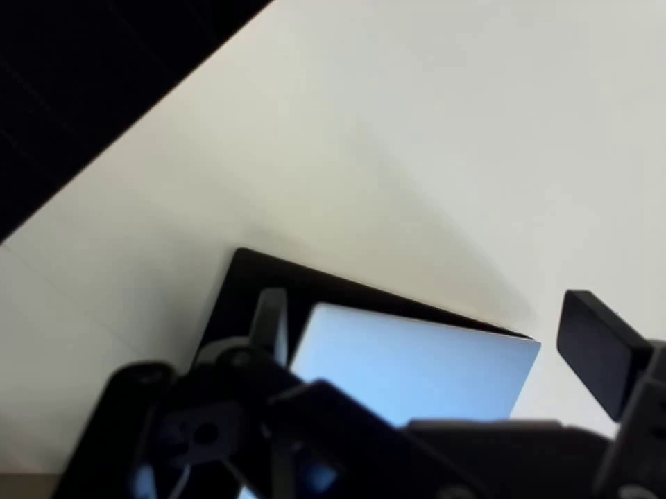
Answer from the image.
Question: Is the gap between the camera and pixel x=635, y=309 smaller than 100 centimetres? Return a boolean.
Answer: True

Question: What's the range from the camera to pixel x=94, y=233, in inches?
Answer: 8.8 inches

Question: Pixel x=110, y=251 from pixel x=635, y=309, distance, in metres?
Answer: 0.400 metres

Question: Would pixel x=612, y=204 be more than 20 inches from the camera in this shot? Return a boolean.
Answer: False

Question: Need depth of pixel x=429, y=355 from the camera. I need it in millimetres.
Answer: 253 millimetres

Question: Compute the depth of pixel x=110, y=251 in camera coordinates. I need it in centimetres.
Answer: 22.8 centimetres

